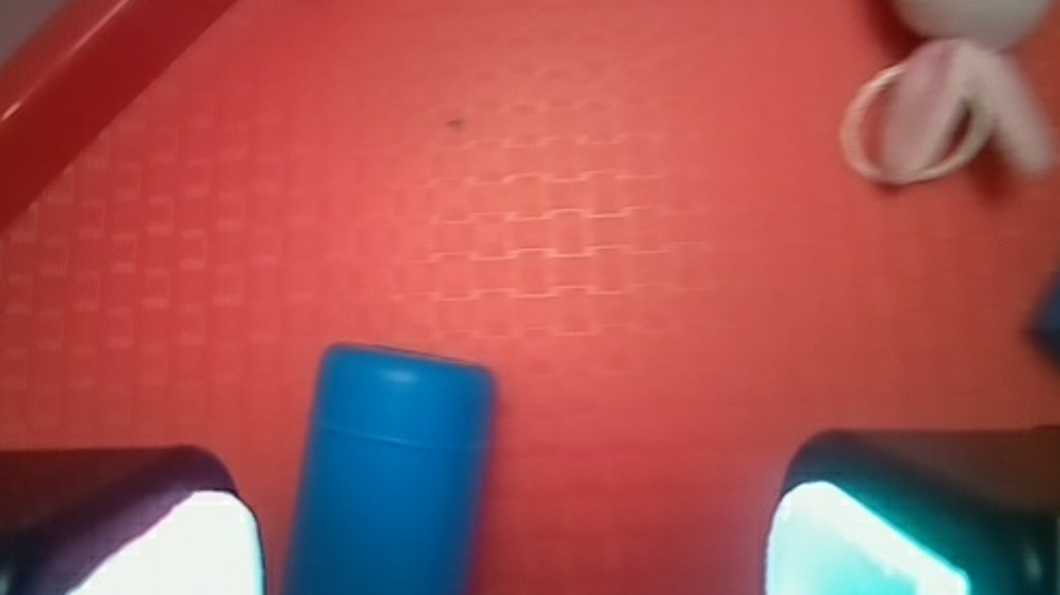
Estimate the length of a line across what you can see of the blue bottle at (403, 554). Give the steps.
Actual span ≈ 3.1 cm
Edges: (293, 538), (471, 564)
Apparent span = √((471 - 293)² + (564 - 538)²) = 180 px
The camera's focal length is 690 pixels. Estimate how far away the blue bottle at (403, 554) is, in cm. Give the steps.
Depth = focal length · actual span / apparent span = 690 · 3.1 / 180 = 11.9 cm
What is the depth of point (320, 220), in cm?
15.3
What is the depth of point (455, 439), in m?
0.12
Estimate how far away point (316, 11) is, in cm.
16.1
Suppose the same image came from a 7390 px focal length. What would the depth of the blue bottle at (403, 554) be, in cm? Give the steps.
Depth = focal length · actual span / apparent span = 7390 · 3.1 / 180 = 127.3 cm
